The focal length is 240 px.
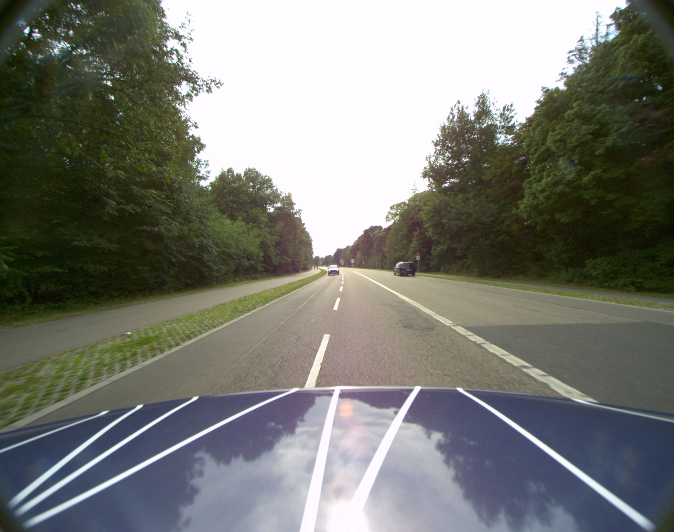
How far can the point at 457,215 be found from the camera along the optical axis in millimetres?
23545

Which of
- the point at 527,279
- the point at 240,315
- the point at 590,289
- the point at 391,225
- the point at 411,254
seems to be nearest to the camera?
the point at 240,315

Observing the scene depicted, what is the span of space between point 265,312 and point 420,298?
272 inches

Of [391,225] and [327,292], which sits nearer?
[327,292]

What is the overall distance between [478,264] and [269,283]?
22.0 m

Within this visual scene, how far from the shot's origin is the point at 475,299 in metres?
10.0

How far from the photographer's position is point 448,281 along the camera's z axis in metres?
19.8

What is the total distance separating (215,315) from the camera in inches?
331

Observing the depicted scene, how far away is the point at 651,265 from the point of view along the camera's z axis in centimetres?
1163

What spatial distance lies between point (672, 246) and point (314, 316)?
16776mm

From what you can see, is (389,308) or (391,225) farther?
(391,225)

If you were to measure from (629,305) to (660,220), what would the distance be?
24.2 feet

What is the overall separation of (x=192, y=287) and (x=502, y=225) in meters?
25.9

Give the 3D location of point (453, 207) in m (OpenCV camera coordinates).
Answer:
(12.96, -6.88, 26.62)

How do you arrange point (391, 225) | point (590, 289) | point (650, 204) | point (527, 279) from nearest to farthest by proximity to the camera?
point (650, 204) < point (590, 289) < point (527, 279) < point (391, 225)

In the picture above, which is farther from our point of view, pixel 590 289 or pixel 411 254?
pixel 411 254

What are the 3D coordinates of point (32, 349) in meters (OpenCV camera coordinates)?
(-6.62, 1.76, 5.13)

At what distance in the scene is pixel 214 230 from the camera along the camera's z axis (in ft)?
58.8

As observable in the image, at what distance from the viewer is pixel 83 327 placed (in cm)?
694

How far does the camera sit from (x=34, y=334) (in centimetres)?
629

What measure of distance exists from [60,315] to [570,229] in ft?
83.7

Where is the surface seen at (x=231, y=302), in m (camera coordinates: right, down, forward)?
(-5.18, 1.63, 11.43)

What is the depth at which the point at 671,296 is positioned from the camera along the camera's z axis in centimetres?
1032
